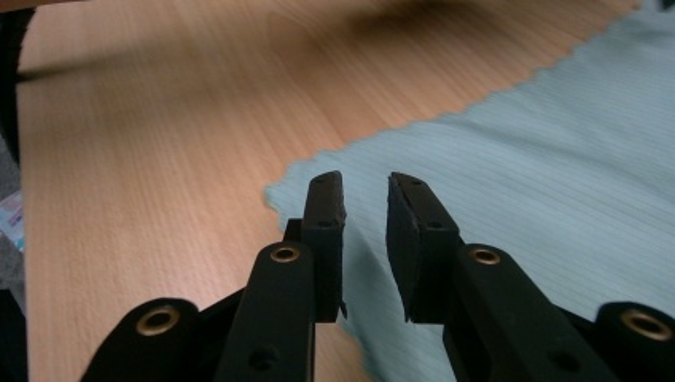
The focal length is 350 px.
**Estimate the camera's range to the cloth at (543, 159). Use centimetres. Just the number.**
14.0

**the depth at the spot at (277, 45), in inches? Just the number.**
7.4

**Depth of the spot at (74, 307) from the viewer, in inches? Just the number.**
4.6

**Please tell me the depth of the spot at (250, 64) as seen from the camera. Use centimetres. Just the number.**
18.0

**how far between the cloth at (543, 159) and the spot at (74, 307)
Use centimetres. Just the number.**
18.4

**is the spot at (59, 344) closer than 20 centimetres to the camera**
yes

